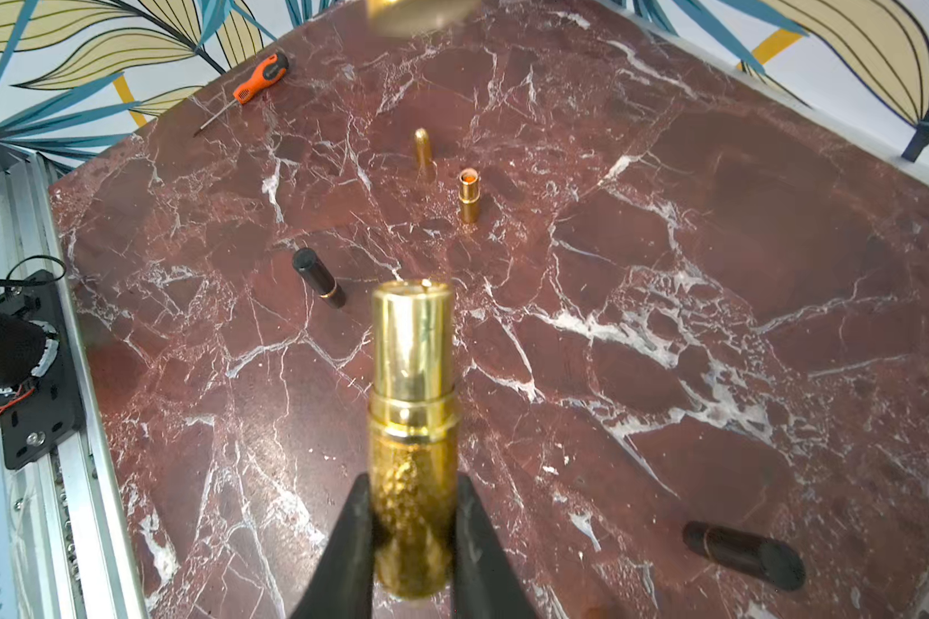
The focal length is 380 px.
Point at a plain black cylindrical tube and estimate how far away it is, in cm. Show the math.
Pixel: (760, 557)
Edge pixels: (685, 526), (805, 575)
Size in pixels = √((805 − 685)² + (575 − 526)²) = 130 px
Actual size ≈ 7.1 cm
Distance = focal length × actual size ÷ size in pixels = 380 × 7.1 ÷ 130 = 20.8 cm
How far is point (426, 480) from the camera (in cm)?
7.6
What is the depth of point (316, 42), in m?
0.539
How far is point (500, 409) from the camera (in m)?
0.307
